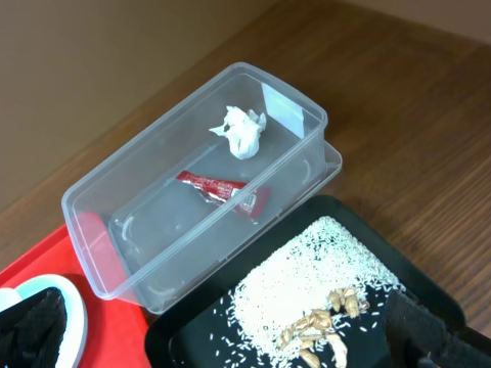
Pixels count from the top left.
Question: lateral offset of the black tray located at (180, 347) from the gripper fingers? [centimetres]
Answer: left: 5.1 centimetres

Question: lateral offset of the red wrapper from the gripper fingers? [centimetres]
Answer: left: 1.1 centimetres

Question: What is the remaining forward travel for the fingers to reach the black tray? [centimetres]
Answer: roughly 19.5 centimetres

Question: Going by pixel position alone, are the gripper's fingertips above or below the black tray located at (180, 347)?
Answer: above

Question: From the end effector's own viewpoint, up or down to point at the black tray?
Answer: down

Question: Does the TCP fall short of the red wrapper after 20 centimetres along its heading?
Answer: yes

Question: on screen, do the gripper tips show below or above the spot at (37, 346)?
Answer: above

